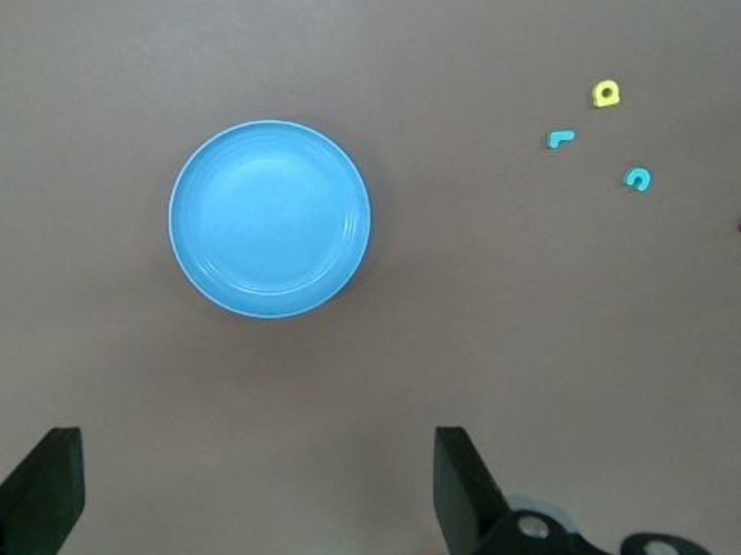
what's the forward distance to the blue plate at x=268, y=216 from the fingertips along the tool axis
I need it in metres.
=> 0.443 metres
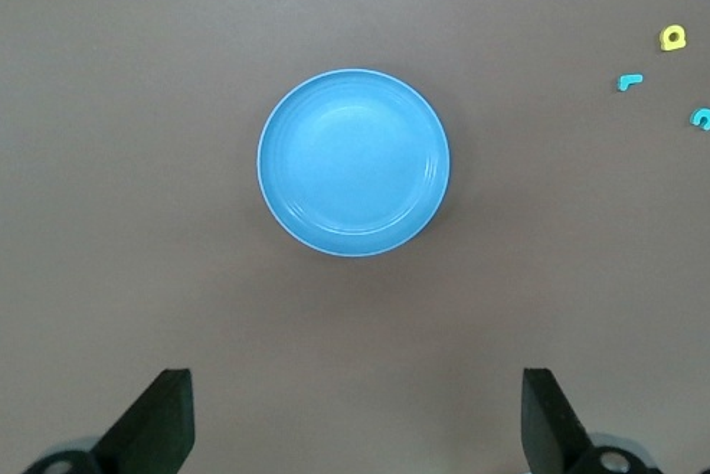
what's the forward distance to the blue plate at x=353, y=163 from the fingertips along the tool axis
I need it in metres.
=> 0.434 metres
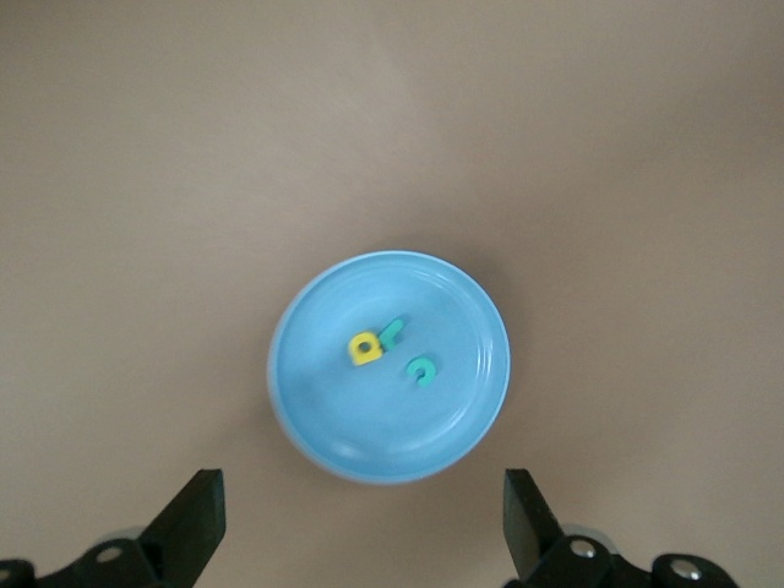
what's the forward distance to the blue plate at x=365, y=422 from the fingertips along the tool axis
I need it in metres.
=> 0.241 metres
